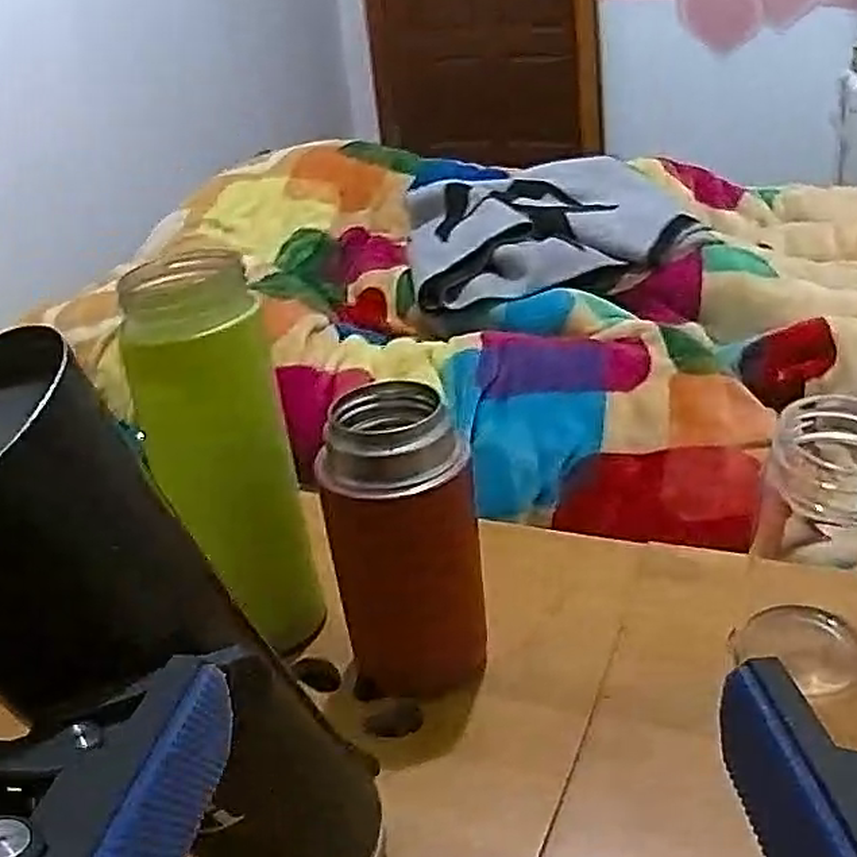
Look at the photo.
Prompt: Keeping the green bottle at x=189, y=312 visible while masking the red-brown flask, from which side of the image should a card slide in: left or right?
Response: Right

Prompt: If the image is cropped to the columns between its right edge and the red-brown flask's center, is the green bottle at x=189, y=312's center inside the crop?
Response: No

